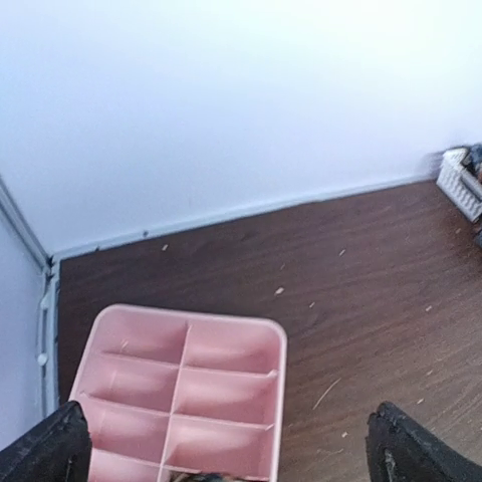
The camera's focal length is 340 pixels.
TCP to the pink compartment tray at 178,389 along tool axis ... 0.20 m.
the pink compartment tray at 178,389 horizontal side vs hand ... Left.
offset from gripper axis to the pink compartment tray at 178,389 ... Left 0.06 m, down 0.20 m.
